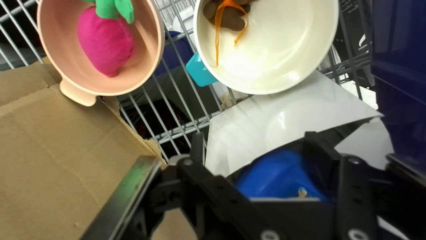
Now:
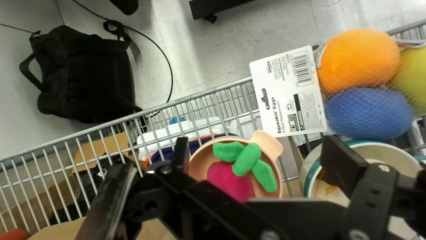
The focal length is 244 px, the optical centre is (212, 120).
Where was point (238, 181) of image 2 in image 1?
[104, 24]
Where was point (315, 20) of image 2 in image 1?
out of view
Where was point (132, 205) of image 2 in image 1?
on the gripper
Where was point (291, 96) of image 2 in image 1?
out of view
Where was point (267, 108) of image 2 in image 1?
out of view
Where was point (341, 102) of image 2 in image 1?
out of view
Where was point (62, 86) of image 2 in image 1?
out of view
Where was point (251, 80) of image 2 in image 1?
out of view
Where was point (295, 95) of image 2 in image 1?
out of view
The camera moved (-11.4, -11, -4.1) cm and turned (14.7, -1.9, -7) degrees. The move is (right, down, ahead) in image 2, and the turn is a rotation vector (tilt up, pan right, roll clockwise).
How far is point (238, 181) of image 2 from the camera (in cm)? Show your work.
In image 1: (104, 24)
Lens distortion: small
With the camera's turn undone = (104, 24) rotated by (-14.7, 1.9, 7) degrees = (128, 81)
Parallax in x = 128 - 238 = -110 px
Pixels from centre = 128 - 212 = -84 px
Depth = (focal length * move right - pixels from centre * move ahead) / parallax = (244 * (-11.4) - (-84) * (-4.1)) / (-110) = (-2781.6 - 344.4) / (-110) = -3126 / (-110) = 28.4 cm
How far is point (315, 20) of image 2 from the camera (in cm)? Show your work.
In image 1: out of view, so can't triangulate
Depth: about 94.9 cm
